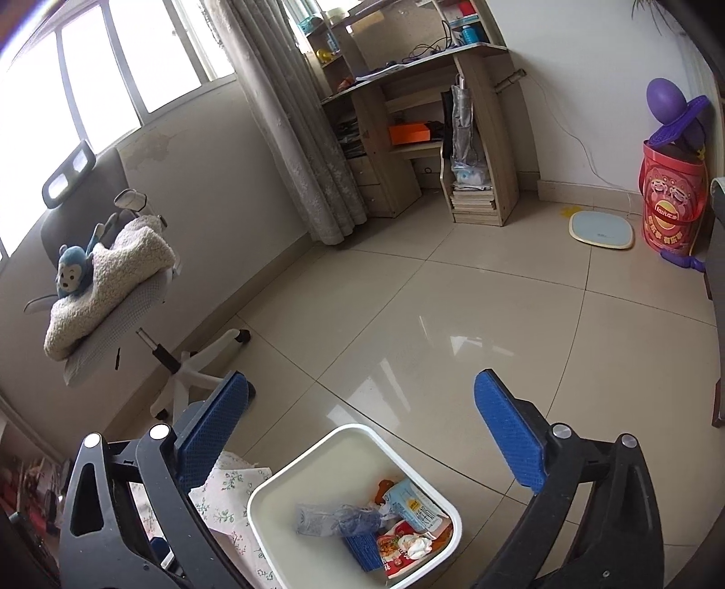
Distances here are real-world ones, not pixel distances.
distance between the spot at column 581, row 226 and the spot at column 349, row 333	0.96m
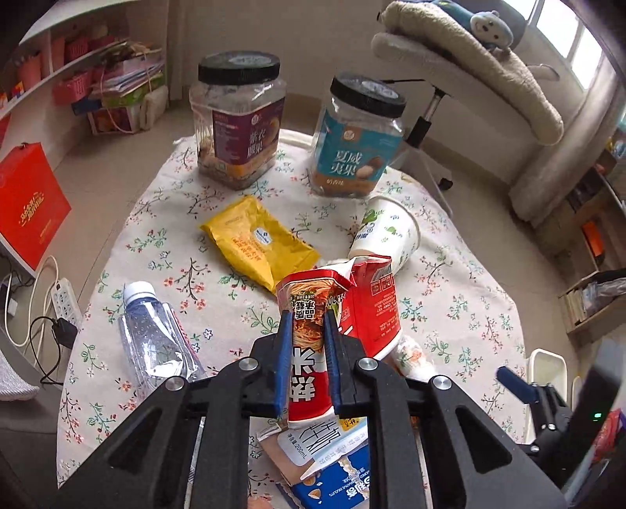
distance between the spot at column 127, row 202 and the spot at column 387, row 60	0.80m
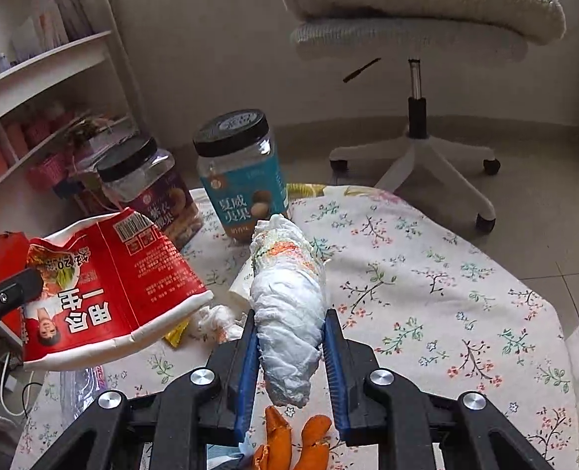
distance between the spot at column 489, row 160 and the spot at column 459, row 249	0.69m
